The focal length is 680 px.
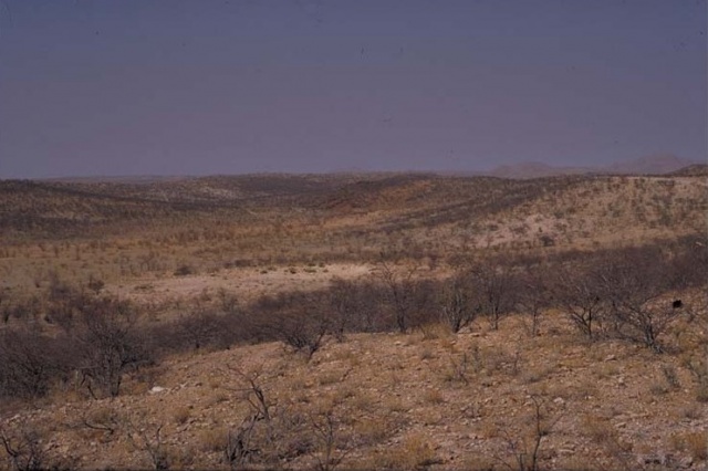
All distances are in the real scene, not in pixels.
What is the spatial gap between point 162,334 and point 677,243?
62.5 ft

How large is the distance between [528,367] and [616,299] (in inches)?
95.4

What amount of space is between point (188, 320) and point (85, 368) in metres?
5.93

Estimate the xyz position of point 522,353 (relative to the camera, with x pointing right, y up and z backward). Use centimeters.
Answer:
(240, -168, -973)

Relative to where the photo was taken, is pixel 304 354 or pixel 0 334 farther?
pixel 0 334

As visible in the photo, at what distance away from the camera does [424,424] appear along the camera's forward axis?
7457mm

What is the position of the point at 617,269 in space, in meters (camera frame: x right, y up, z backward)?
(4.97, -0.64, -12.88)

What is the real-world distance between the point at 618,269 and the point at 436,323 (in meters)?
3.80

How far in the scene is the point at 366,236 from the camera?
126 feet

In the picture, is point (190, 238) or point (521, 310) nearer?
point (521, 310)

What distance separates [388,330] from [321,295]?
6889 millimetres

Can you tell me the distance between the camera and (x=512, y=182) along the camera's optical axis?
60.4 meters

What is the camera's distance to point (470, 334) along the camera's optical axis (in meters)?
11.2

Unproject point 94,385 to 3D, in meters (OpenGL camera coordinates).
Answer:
(-4.04, -2.33, -10.65)

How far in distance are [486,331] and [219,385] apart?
179 inches

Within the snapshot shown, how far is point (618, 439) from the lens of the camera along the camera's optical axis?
654 centimetres

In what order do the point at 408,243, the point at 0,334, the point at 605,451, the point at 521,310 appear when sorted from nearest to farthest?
the point at 605,451 → the point at 521,310 → the point at 0,334 → the point at 408,243

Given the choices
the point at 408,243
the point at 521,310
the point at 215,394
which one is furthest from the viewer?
the point at 408,243

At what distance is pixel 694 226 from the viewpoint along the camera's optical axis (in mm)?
31375

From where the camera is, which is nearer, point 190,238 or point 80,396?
point 80,396

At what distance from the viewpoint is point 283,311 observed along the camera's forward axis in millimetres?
17625

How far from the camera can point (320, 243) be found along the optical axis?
36188 mm

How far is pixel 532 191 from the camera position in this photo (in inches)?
1766
